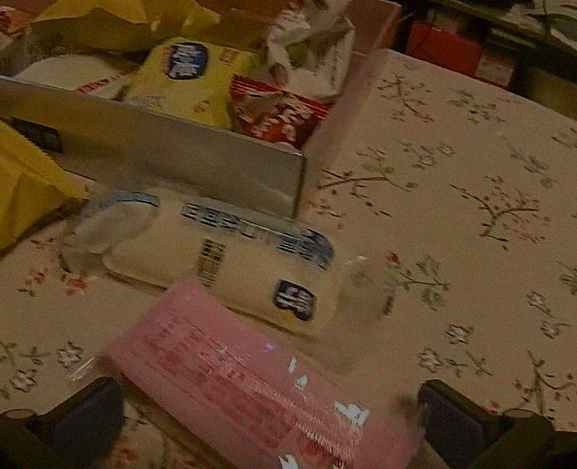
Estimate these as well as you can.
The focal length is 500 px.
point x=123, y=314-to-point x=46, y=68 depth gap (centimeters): 5.9
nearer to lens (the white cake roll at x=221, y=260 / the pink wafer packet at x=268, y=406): pink wafer packet
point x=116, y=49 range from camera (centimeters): 25.6
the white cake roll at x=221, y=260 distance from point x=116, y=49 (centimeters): 15.7
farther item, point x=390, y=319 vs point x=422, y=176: point x=422, y=176
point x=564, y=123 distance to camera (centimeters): 32.5
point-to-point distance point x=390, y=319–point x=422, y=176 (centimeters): 9.4
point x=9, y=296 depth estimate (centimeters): 16.9
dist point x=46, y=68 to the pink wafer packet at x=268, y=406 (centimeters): 20.8
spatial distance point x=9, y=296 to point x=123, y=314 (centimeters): 4.7
